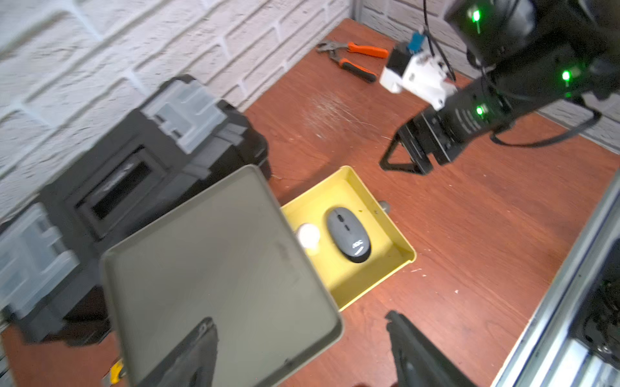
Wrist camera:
Pick the nearer of the surface at (58, 309) and the surface at (212, 54).
The surface at (58, 309)

What's the depth of the surface at (120, 260) in this frame?
0.267 metres

As seen in the photo, which lies farther from the camera: the surface at (429, 356) or the surface at (441, 250)?
The surface at (441, 250)

